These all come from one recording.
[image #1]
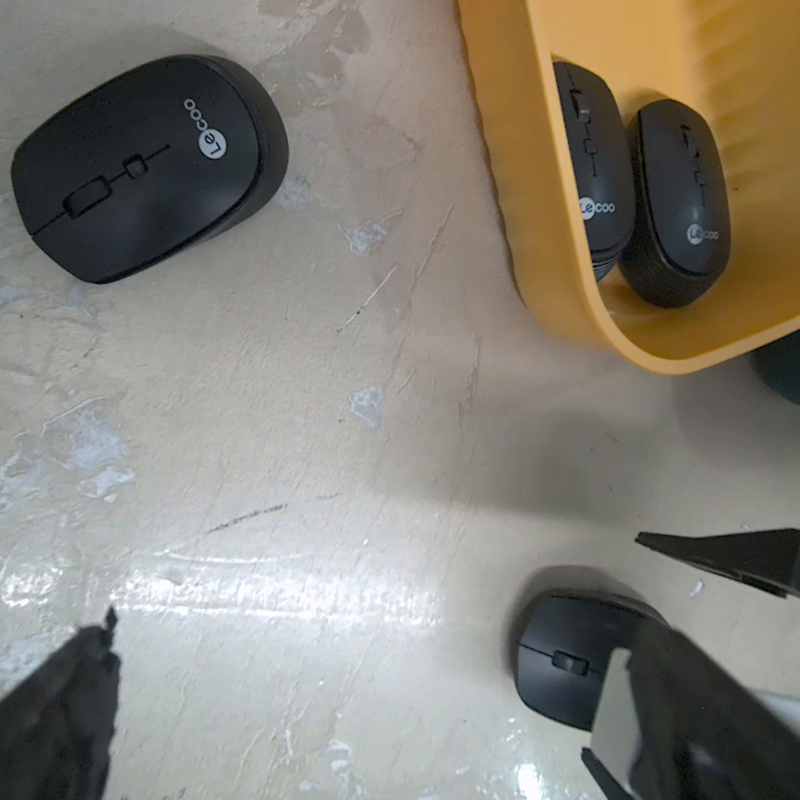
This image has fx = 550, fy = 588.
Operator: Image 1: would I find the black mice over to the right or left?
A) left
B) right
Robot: A
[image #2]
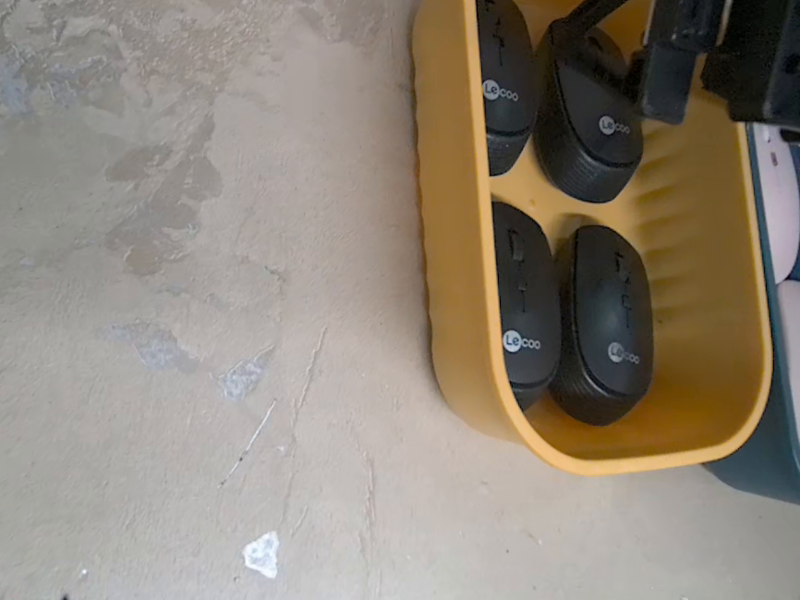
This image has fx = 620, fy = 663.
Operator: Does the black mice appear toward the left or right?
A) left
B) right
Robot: B
